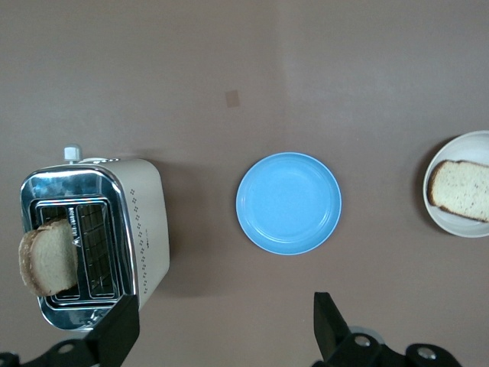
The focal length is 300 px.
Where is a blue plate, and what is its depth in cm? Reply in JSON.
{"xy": [289, 195], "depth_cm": 57.3}
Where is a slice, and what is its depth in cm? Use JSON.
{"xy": [48, 259], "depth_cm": 39.7}
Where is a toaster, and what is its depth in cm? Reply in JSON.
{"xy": [111, 199], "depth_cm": 40.6}
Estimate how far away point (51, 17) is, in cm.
54.6
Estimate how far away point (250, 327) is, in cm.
62.8
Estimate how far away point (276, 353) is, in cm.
63.6
